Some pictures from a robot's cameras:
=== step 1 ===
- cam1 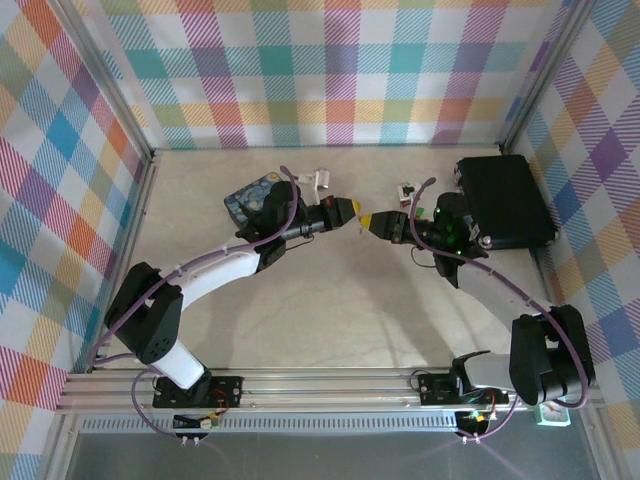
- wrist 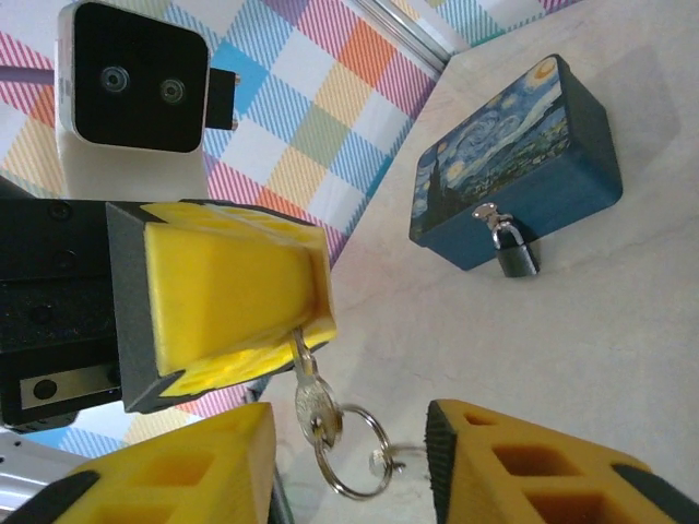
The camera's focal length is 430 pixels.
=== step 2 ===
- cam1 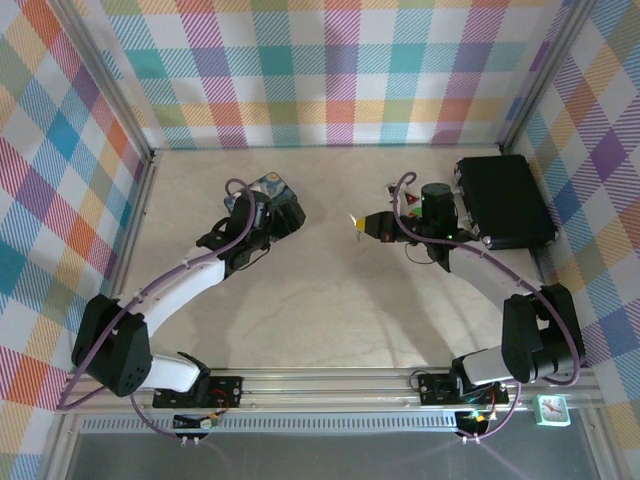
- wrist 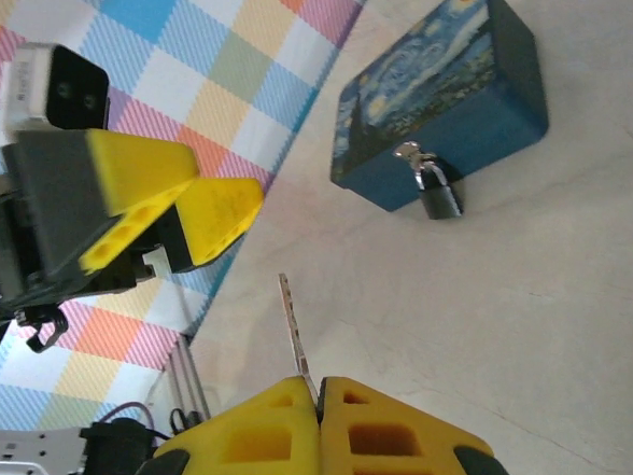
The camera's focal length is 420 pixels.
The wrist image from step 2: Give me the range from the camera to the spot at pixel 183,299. The depth of the spot at pixel 183,299 is 79.4 centimeters.
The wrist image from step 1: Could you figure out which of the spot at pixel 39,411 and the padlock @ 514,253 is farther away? Between the spot at pixel 39,411 and the padlock @ 514,253, the greater distance from the camera belongs to the padlock @ 514,253.
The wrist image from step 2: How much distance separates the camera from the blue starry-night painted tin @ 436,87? In camera coordinates, the blue starry-night painted tin @ 436,87 has a depth of 32.3 centimeters.
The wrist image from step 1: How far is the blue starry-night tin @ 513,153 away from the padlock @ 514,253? In the real scene, the blue starry-night tin @ 513,153 and the padlock @ 514,253 are separated by 8.5 centimeters, point to point.
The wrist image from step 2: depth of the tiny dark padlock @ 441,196 The depth of the tiny dark padlock @ 441,196 is 34.8 centimeters.
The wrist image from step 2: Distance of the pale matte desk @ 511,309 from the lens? The estimated depth of the pale matte desk @ 511,309 from the camera is 28.4 centimeters.
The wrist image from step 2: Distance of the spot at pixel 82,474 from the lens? The distance between the lens and the spot at pixel 82,474 is 42.8 centimeters.
